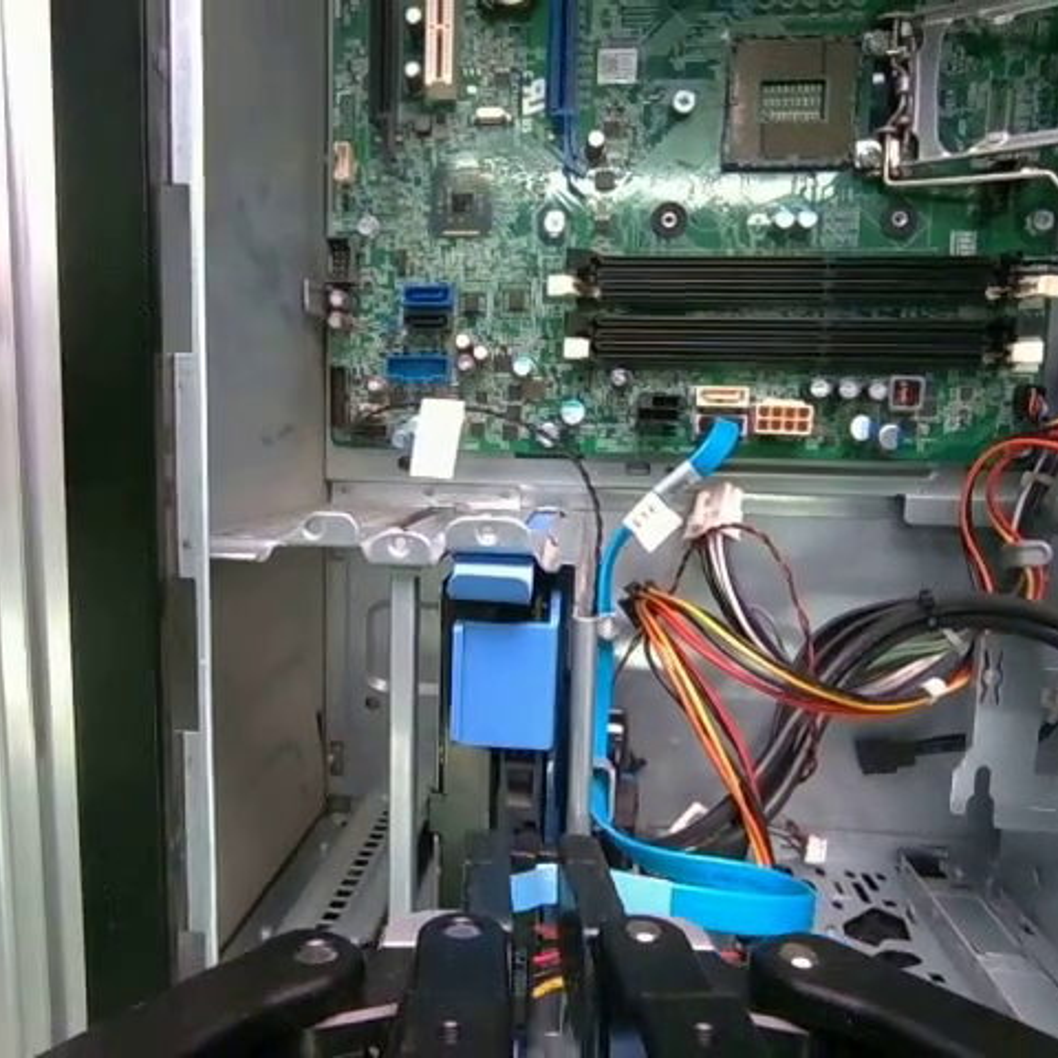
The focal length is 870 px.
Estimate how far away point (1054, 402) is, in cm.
28.4
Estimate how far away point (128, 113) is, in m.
0.159
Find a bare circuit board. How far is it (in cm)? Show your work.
Pixel: (613, 225)
Edge pixels: (330, 226), (1057, 233)
Apparent size = √((1057 - 330)² + (233 - 226)²) = 727 px
Actual size ≈ 24.3 cm
Depth = focal length × actual size / apparent size = 870 × 24.3 / 727 = 29.1 cm
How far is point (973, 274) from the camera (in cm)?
28.0
